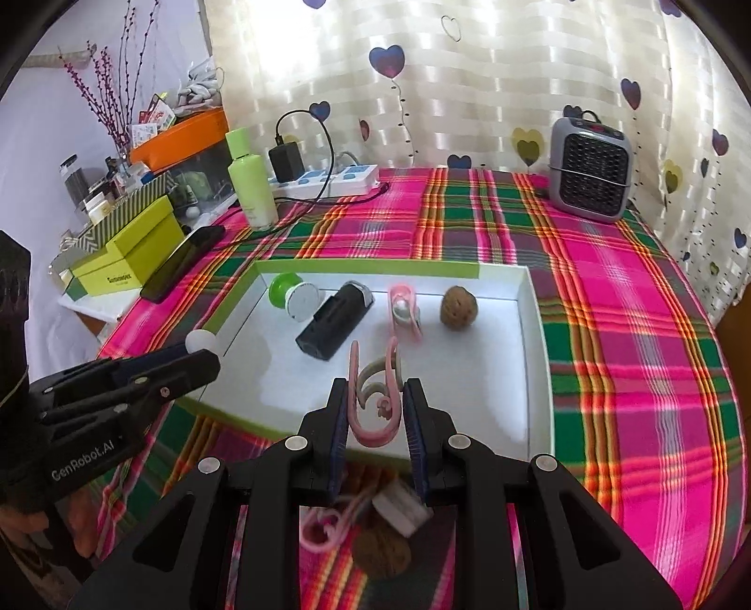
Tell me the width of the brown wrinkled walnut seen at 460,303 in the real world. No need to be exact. Just about 1 in.
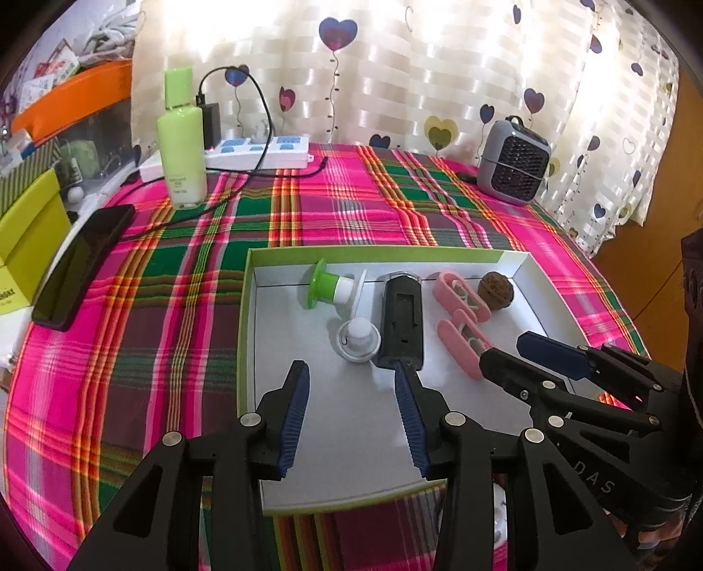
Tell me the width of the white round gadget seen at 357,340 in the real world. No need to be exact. Just about 1 in.
